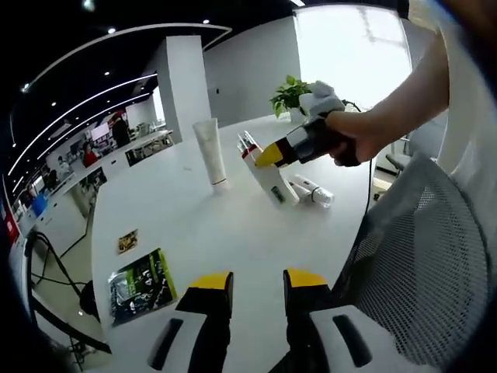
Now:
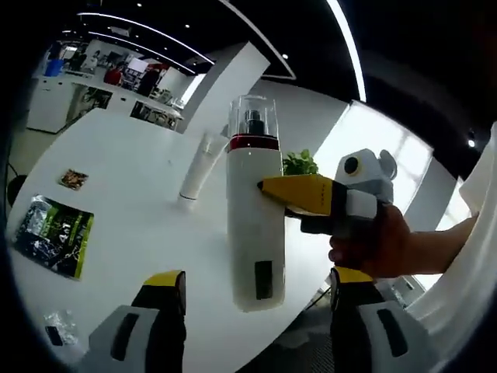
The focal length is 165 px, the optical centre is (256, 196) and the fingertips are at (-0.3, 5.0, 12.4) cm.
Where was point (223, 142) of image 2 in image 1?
[214, 122]
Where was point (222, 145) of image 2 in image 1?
[214, 124]
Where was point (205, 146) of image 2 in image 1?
[202, 136]
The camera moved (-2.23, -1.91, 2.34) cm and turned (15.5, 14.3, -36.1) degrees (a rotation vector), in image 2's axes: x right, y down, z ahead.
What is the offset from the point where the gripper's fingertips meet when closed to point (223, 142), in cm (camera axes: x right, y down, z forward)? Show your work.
In image 1: (214, 122)
Lens distortion: too large to triangulate
Depth ≈ 32.4 cm
Right of the camera ≈ -6.8 cm
Down from the camera ≈ -11.1 cm
From the fingertips = (right, down, depth) - fingertips = (-6.8, -11.1, 32.4) - (-0.3, 5.0, 12.4) = (-6.5, -16.1, 20.0) cm
Would closing now pinch that exact spot? no
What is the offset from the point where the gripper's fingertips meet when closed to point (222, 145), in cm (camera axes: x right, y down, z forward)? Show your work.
In image 1: (214, 124)
Lens distortion: too large to triangulate
Depth ≈ 32.7 cm
Right of the camera ≈ -7.0 cm
Down from the camera ≈ -10.5 cm
From the fingertips = (right, down, depth) - fingertips = (-7.0, -10.5, 32.7) - (-0.3, 5.0, 12.4) = (-6.7, -15.5, 20.3) cm
Would closing now pinch that exact spot? no
